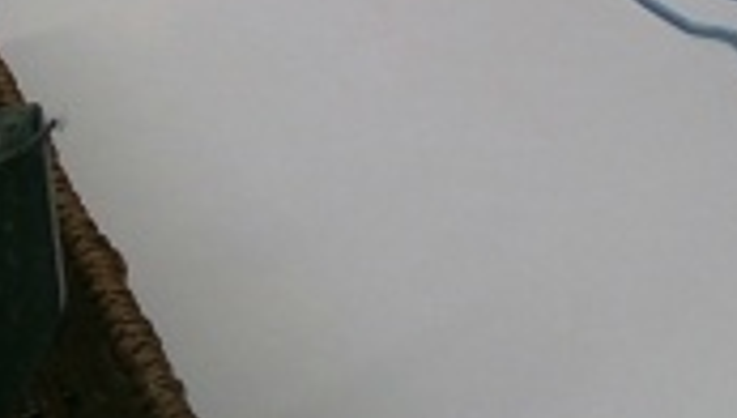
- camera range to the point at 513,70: 38.6 cm
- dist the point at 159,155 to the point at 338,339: 10.6 cm
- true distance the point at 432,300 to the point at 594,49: 15.2 cm
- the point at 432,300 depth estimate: 30.8 cm
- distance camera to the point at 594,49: 39.5 cm
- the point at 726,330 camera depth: 30.0 cm
